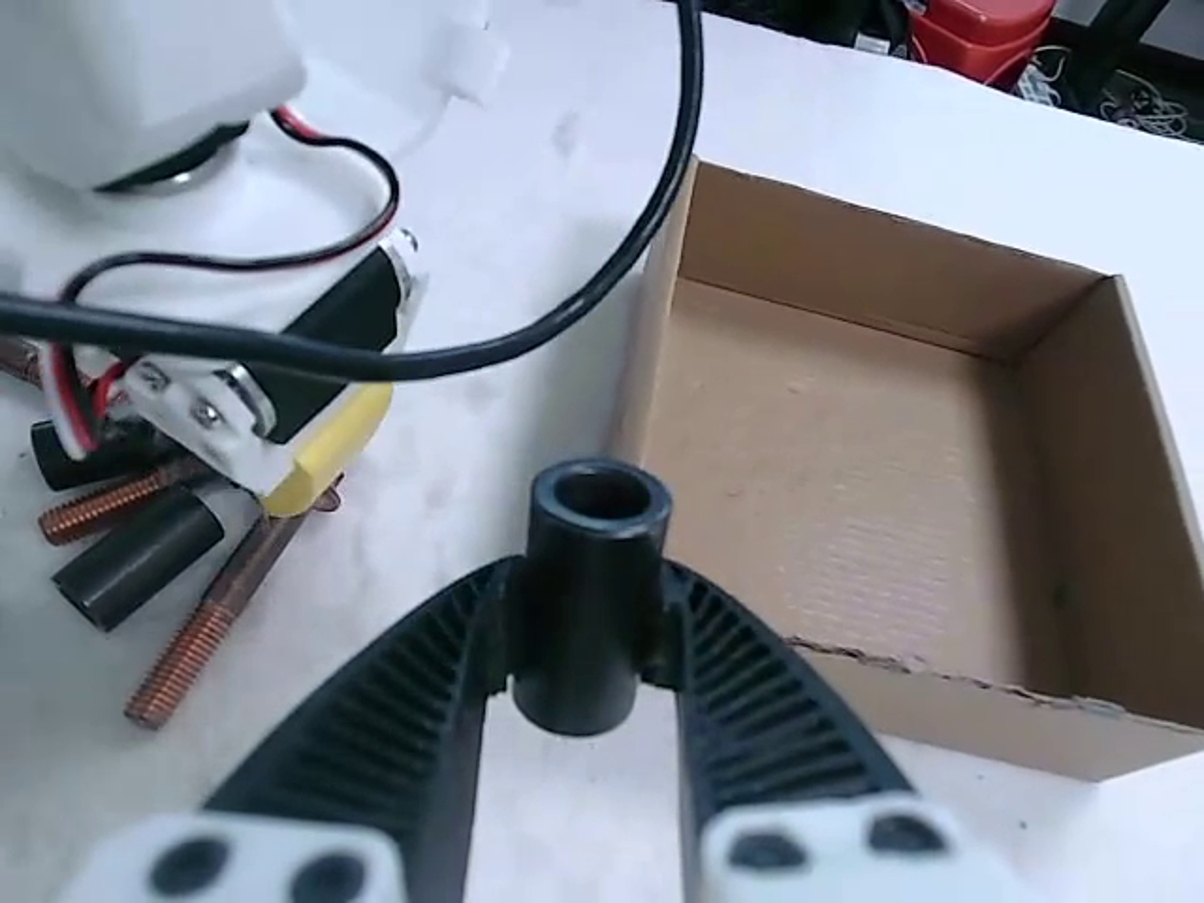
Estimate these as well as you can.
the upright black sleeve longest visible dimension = 4.2 centimetres
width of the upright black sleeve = 2.2 centimetres
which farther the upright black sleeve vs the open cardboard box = the open cardboard box
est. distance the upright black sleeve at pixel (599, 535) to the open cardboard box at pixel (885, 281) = 20.3 centimetres
